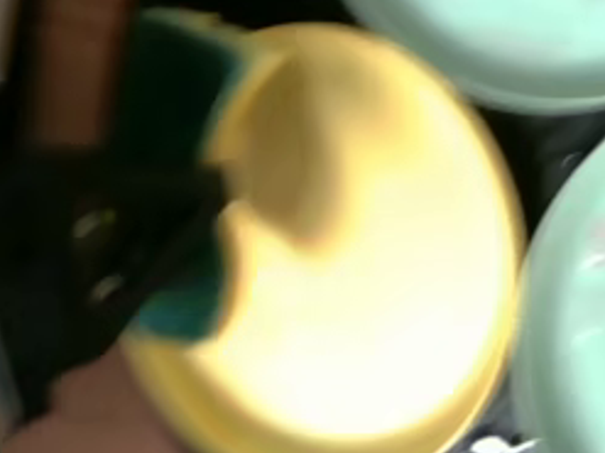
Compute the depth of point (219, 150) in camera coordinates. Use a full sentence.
The camera's distance to point (219, 150) comes out to 27.7 cm.

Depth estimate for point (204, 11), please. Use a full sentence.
From the viewpoint of this photo, point (204, 11) is 35.1 cm away.

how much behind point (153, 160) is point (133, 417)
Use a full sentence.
How much farther point (133, 417) is than point (153, 160) from the camera: 11.0 cm.

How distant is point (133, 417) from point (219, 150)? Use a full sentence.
Point (133, 417) lies at a distance from point (219, 150) of about 17.9 cm.

